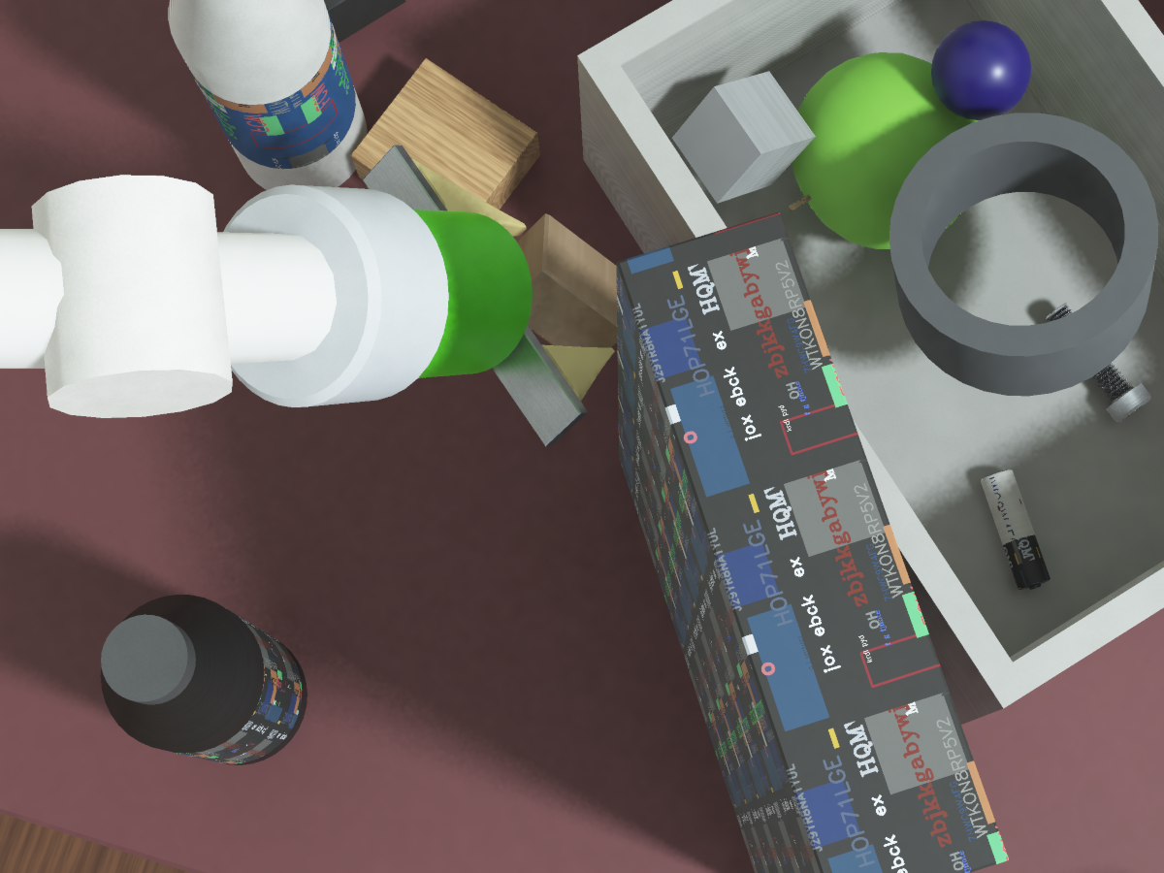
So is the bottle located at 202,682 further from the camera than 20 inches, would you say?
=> Yes
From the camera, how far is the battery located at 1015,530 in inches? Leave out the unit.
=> 33.2
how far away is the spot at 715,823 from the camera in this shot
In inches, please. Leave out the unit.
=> 33.0
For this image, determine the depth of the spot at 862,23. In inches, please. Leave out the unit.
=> 35.7
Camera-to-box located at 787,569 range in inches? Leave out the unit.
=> 22.1
